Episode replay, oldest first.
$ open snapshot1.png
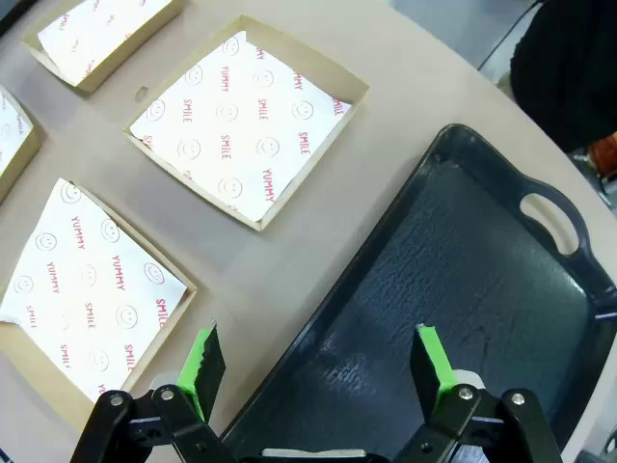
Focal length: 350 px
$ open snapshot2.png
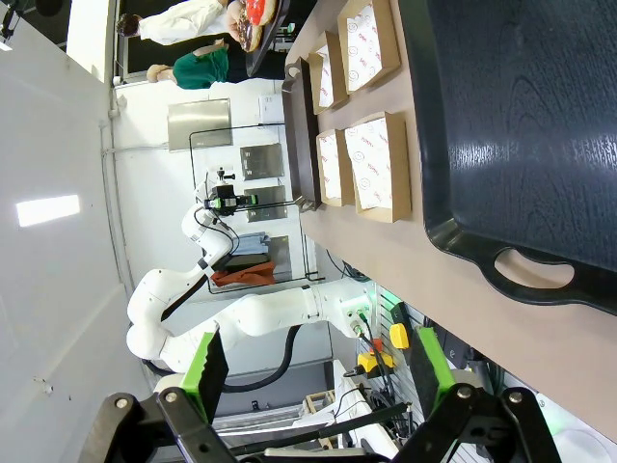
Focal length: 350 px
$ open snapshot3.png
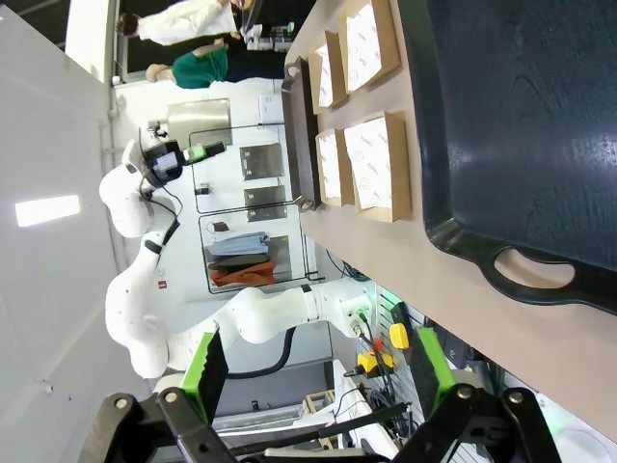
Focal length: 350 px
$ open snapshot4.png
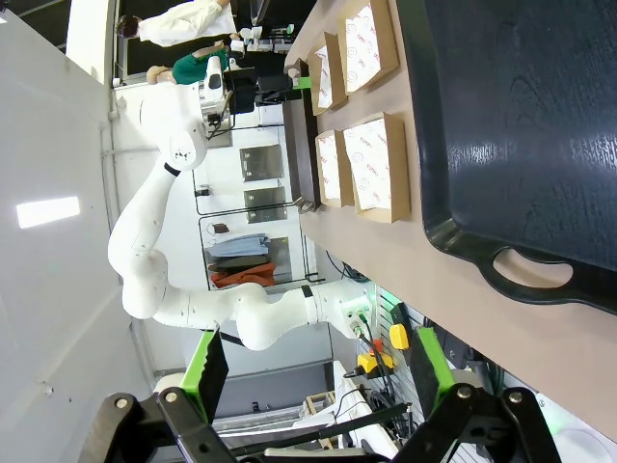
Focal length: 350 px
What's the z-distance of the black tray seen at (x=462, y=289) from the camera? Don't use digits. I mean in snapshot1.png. Twenty-six centimetres
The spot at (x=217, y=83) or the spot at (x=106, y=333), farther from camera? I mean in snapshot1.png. The spot at (x=217, y=83)
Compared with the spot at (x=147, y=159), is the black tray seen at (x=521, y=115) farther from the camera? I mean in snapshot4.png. Nope
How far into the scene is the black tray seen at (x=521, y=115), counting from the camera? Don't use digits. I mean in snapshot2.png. Twenty-three centimetres
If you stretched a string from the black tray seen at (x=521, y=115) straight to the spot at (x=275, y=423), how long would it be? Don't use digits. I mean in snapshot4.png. Four hundred seventy-eight centimetres
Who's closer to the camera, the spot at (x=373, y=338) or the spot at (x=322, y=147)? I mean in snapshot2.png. The spot at (x=322, y=147)
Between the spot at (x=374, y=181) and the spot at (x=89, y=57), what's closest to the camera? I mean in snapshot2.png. The spot at (x=374, y=181)
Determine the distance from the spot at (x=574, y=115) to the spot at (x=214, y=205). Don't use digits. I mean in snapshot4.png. Four hundred forty-six centimetres
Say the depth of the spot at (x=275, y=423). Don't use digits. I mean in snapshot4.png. Four hundred twenty-three centimetres
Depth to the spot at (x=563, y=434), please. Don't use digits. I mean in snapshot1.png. Twenty-four centimetres
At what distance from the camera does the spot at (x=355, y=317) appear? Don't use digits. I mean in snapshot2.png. Ninety-nine centimetres
